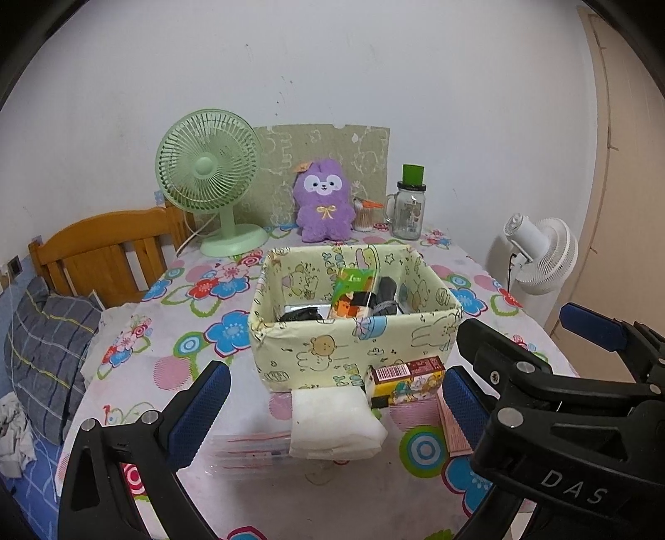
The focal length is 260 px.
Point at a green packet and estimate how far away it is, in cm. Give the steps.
Pixel: (354, 285)
Endpoints: (333, 291), (374, 296)
Apparent size = sqrt((374 - 333)^2 + (296 - 291)^2) = 41 px
True size ≈ 5.0 cm
Distance = focal length * true size / apparent size = 260 * 5.0 / 41 = 31.7 cm
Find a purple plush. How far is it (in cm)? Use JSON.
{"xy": [322, 190], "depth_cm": 56.5}
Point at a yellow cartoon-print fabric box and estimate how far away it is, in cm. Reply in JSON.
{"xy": [299, 353], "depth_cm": 21.1}
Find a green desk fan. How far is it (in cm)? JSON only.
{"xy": [206, 163], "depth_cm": 37.9}
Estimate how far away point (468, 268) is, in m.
0.500
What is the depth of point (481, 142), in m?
0.616
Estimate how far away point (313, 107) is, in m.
0.535
